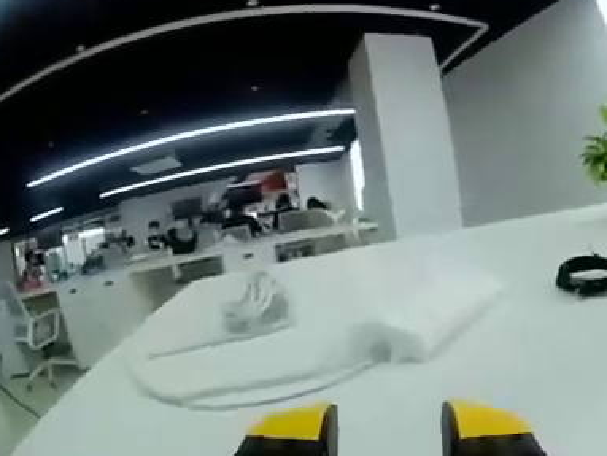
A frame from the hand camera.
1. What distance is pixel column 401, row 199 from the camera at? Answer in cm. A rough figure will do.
285 centimeters
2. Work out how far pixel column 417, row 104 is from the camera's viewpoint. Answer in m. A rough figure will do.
2.82 meters
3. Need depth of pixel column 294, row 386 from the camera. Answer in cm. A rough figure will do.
26 centimeters
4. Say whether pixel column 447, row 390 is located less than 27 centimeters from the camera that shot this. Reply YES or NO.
YES
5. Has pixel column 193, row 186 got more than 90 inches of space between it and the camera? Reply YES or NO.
YES
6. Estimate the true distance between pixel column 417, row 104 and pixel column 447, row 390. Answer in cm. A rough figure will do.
304 centimeters
